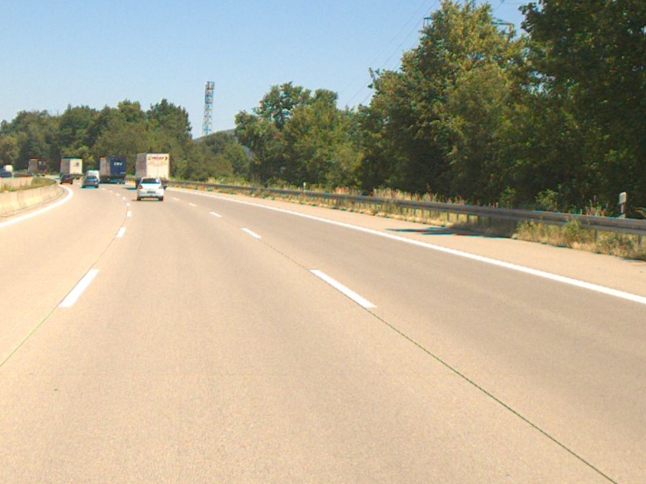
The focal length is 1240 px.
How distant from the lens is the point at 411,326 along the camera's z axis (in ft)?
43.1

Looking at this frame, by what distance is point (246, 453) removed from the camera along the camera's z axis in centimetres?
698

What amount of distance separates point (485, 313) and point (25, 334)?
542cm

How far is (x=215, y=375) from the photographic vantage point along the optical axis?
31.9 ft

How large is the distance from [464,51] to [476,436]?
56.6 meters

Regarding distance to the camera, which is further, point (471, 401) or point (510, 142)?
point (510, 142)

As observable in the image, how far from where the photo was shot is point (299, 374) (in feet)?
32.4

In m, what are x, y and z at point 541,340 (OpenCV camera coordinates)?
(2.10, 0.90, 12.22)

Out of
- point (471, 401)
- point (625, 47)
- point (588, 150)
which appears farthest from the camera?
point (588, 150)

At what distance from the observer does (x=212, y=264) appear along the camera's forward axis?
22500mm

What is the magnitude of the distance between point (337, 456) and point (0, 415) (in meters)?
2.35

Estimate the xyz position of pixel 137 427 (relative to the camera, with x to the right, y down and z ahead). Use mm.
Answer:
(-1157, 1100, 7698)

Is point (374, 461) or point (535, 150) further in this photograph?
point (535, 150)

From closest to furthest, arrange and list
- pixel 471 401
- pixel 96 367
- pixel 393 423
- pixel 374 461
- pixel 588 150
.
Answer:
pixel 374 461, pixel 393 423, pixel 471 401, pixel 96 367, pixel 588 150

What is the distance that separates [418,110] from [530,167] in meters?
14.9

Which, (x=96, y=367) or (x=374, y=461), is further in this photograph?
(x=96, y=367)

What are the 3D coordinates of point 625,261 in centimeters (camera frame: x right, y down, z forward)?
(571, 34, 2401)

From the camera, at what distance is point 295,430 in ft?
25.1

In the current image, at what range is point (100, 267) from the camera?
21355 mm

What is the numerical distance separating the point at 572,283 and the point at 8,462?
13452 mm

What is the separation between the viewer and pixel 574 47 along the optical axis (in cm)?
3700

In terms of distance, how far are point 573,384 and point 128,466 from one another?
164 inches

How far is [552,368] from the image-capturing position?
34.5 feet
